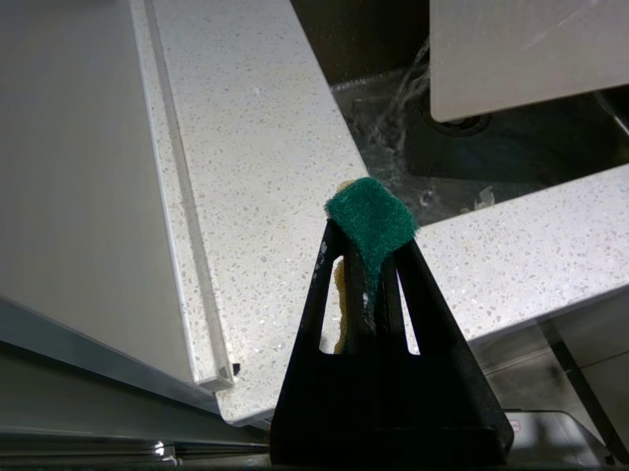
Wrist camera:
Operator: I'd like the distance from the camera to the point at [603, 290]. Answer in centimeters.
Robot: Roughly 31.2 cm.
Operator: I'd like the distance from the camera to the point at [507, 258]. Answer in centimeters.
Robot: Roughly 32.9 cm.
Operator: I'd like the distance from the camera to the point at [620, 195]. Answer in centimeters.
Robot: Roughly 35.0 cm.
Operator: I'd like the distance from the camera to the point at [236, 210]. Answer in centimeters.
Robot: Roughly 36.9 cm.
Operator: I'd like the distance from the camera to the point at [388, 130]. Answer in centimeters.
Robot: Roughly 69.7 cm.
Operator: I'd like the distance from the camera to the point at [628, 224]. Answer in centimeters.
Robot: Roughly 33.7 cm.
